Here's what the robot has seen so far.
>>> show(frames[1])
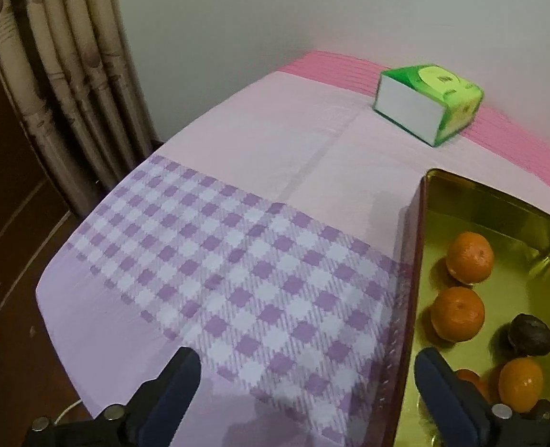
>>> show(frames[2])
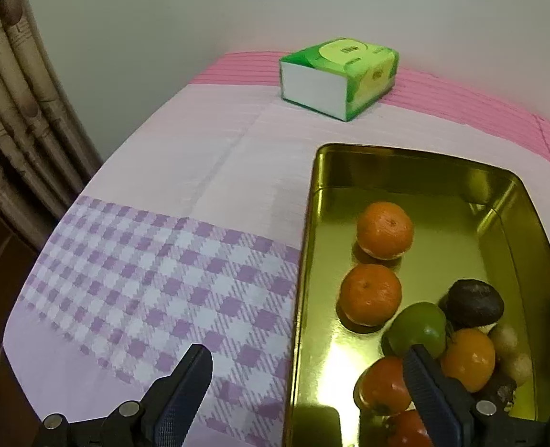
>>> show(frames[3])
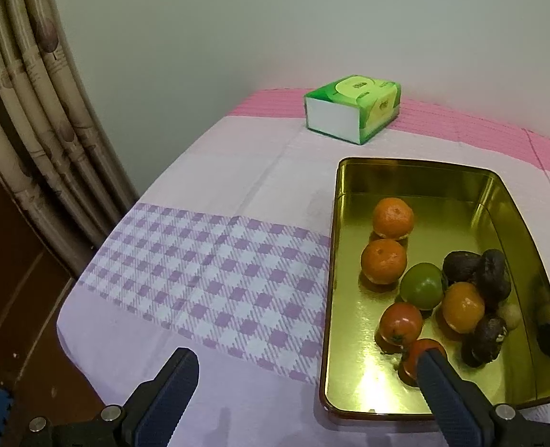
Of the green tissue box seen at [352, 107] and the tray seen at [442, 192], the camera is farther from the green tissue box.
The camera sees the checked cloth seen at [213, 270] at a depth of 10.8 inches.
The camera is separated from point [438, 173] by 10.6 inches.
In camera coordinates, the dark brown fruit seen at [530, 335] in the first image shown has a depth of 5.4 inches.
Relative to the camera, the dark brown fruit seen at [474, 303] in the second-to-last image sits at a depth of 5.8 inches.
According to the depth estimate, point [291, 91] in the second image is 13.3 inches from the camera.
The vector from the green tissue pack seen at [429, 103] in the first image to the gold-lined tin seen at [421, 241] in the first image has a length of 8.0 inches.
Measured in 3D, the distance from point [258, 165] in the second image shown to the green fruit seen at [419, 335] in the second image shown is 8.0 inches.
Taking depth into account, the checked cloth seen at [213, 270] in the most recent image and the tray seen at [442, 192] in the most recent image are 10.0 inches apart.
